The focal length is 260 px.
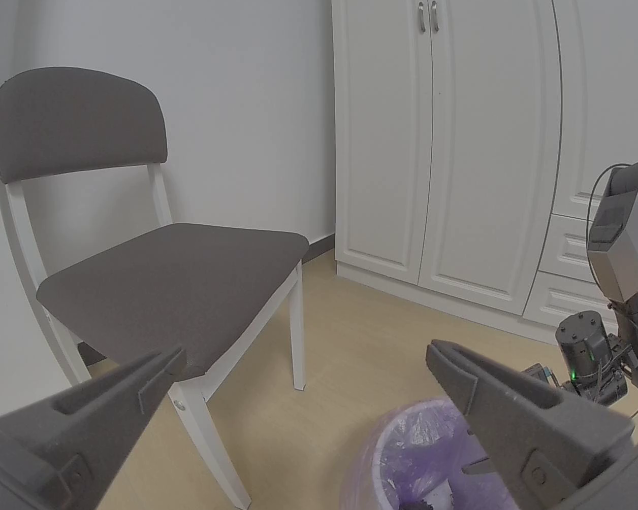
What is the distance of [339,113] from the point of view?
0.944 meters

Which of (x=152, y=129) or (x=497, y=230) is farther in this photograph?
(x=497, y=230)

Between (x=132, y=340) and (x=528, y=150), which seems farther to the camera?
(x=528, y=150)

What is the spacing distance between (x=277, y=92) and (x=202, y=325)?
100.8 centimetres

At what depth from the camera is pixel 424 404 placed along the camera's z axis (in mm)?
377

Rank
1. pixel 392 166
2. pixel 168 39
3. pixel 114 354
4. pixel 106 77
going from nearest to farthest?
1. pixel 114 354
2. pixel 106 77
3. pixel 168 39
4. pixel 392 166

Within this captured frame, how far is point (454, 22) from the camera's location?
570 mm

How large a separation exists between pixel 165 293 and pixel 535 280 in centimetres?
98.6

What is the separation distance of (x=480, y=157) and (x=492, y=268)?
368 mm

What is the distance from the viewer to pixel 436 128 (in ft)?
2.478

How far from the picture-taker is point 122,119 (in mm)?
414

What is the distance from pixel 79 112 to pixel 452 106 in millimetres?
967

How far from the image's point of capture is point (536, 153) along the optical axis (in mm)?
598

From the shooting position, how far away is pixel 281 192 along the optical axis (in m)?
1.129

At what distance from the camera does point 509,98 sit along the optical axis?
58.3 centimetres

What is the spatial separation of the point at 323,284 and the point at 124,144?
3.103 feet

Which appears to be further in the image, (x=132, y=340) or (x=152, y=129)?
(x=152, y=129)

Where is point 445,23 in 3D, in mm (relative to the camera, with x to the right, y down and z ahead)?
(415, -706, 585)

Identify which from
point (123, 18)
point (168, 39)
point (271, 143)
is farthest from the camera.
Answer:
point (271, 143)

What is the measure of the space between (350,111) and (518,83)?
1.948ft

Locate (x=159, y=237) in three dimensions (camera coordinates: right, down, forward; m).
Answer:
(-0.331, -0.029, 0.488)

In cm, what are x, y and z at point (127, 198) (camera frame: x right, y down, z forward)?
(-56.0, -15.1, 64.0)

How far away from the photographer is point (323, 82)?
113.0 centimetres
